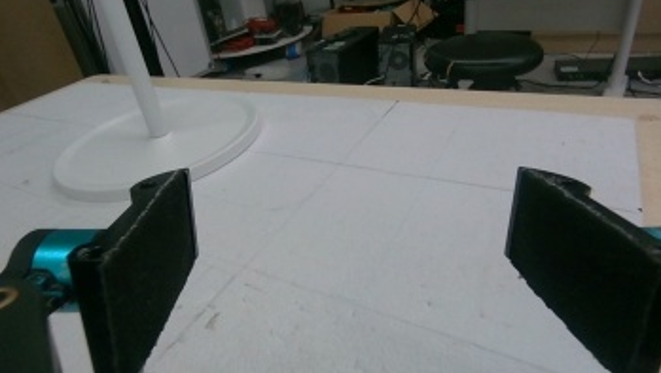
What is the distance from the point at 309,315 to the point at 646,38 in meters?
2.467

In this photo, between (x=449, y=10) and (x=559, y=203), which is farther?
(x=449, y=10)

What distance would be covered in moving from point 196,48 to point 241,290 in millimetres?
2570

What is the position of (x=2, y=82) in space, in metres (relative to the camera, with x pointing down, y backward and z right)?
(-0.375, -1.400, -1.180)

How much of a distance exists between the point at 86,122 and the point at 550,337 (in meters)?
0.558

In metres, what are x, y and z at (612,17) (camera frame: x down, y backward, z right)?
(-0.638, -1.586, 1.063)

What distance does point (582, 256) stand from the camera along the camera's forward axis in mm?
80

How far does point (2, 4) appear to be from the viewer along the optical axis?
4.432 ft

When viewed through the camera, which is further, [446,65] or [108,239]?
[446,65]

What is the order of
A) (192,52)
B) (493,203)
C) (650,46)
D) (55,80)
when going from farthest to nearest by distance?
1. (192,52)
2. (650,46)
3. (55,80)
4. (493,203)

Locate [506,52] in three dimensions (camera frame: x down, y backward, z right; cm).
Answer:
(-35.6, -110.1, 46.4)

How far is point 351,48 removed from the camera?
5.771 ft

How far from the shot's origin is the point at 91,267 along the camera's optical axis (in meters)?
0.061

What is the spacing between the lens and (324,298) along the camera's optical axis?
0.713 feet

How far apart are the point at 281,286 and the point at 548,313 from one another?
5.15 inches

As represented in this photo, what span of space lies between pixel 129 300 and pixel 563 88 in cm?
200.8

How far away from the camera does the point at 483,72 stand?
3.525 feet

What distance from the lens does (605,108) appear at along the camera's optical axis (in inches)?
13.78

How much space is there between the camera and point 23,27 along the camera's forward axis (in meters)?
1.419

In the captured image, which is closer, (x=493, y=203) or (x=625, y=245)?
(x=625, y=245)

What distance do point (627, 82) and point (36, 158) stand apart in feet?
7.083

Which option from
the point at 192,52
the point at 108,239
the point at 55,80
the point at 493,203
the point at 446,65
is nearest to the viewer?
the point at 108,239

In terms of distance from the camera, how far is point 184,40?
7.946 feet
